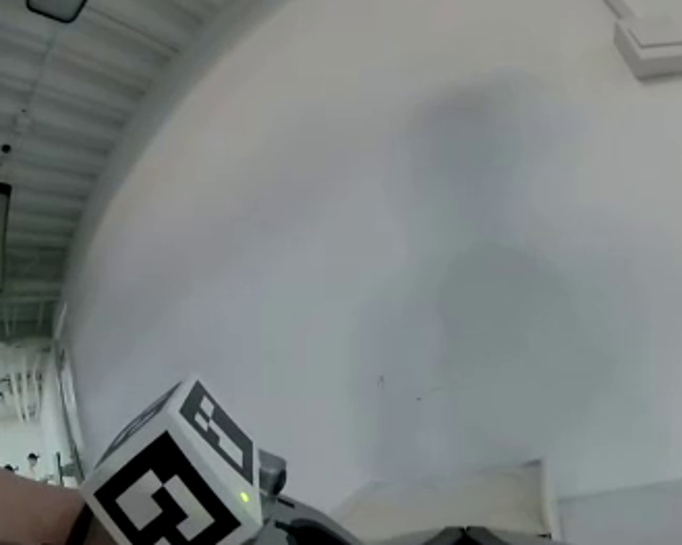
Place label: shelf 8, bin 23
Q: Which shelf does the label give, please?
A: Shelf 8
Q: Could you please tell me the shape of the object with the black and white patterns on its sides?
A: A cube
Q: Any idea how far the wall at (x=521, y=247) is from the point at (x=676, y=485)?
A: 371 mm
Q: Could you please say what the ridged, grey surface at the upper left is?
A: It is the ceiling of the room.
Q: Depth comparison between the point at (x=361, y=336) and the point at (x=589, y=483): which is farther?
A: The point at (x=361, y=336)
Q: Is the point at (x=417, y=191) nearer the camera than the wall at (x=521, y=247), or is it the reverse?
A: The wall at (x=521, y=247)
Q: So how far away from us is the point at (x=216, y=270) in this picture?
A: 784 mm
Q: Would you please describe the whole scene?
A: The view is mostly filled by a plain, pale wall with soft shadows on it, curved by the wide-angle lens. A ceiling with ridged panels is visible at the upper left, and part of someone's arm shows at the lower left. Near the bottom there is a white block with black and white square markers, next to some dark grey equipment.
